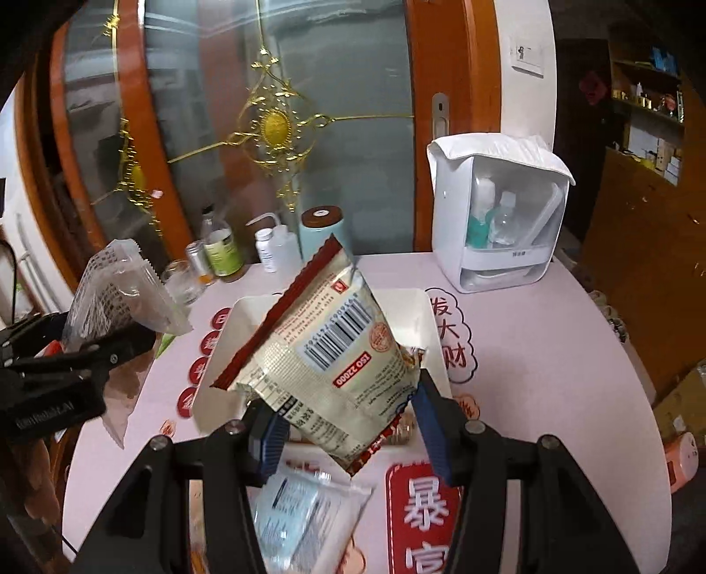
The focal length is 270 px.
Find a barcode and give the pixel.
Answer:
(326, 348)

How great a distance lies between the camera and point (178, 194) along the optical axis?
545 millimetres

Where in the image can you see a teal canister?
(323, 233)

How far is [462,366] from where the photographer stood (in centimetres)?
38.5

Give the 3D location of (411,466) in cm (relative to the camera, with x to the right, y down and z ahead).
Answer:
(7.1, 20.0, 28.4)

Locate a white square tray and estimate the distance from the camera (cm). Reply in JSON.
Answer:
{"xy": [247, 317], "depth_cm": 43.8}

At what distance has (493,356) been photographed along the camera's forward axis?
15.36 inches

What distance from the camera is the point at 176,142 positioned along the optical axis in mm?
454

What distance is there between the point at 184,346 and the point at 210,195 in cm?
36.8

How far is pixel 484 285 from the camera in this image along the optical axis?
486 mm

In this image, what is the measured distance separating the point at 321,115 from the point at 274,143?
11.5cm

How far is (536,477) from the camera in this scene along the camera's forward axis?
50mm

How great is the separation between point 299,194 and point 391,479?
0.577 meters

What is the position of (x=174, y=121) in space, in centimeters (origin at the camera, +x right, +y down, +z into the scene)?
(-42.1, -42.9, 41.7)

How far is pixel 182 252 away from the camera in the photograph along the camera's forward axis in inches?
25.05

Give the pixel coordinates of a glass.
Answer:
[180,278]

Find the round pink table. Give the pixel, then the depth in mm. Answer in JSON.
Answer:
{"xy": [552, 353], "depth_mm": 371}

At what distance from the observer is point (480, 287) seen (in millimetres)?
491

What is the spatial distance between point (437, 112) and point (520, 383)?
1.716 feet

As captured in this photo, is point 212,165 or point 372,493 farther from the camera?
point 212,165

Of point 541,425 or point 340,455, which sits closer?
point 340,455

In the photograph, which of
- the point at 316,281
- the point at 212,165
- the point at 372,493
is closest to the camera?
the point at 316,281

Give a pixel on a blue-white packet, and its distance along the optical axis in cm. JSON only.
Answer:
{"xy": [304, 513], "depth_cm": 22.8}
